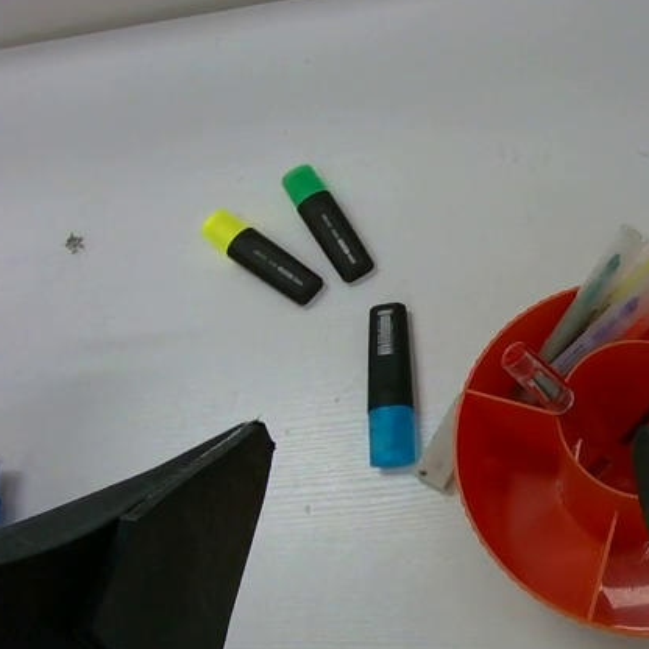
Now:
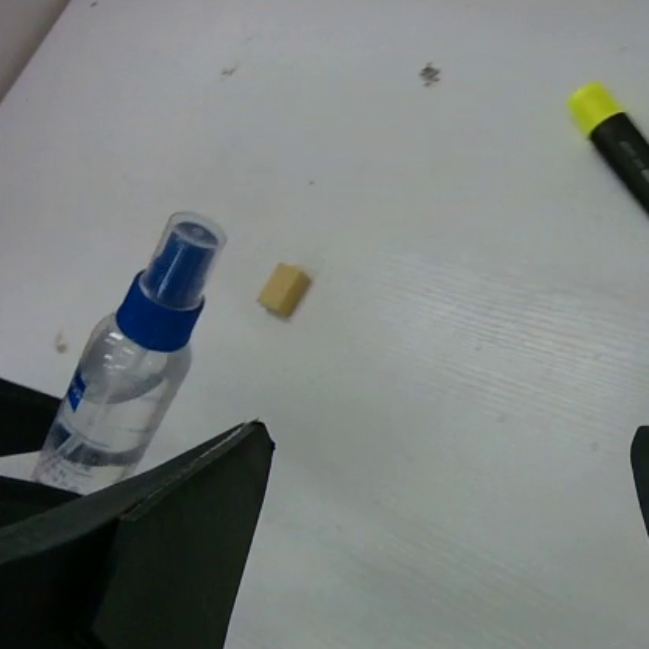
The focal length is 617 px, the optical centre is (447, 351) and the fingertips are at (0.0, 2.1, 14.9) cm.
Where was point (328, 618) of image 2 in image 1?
out of view
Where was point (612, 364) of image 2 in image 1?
[301, 433]
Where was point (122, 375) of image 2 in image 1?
out of view
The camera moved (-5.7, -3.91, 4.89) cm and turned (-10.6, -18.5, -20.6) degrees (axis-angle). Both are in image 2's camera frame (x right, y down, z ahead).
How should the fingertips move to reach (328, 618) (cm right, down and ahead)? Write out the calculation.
In image 1: out of view, so can't triangulate
Estimated depth ≈ 33.8 cm
Right of the camera ≈ -6.6 cm
Down from the camera ≈ 14.8 cm
Offset = (right, down, depth) − fingertips = (-6.6, 14.8, 33.8) − (0.0, 2.1, 14.9) = (-6.6, 12.7, 18.9) cm
Between the fingers? no
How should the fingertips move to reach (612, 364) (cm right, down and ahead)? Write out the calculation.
In image 1: (301, 433)
Lens distortion: small
Without the rotation = (301, 433) rotated by (10.6, 18.5, 20.6) degrees = (501, 299)
Disparity in x = 501 − 612 = -111 px
Pixels from centre = 501 − 447 = 54 px
Depth = (focal length × move right − pixels from centre × move ahead) / disparity = (617 × (-5.7) − 54 × 4.89) / (-111) = (-3516.9 − 264.06) / (-111) = -3780.96 / (-111) = 34.1 cm
Right of the camera = (x − centre x) × depth / focal length = (612 − 447) × 34.1 / 617 = 9.1 cm
Down from the camera = (y − centre y) × depth / focal length = (364 − 351) × 34.1 / 617 = 0.7 cm
Offset = (right, down, depth) − fingertips = (9.1, 0.7, 34.1) − (0.0, 2.1, 14.9) = (9.1, -1.4, 19.2) cm
Between the fingers? no
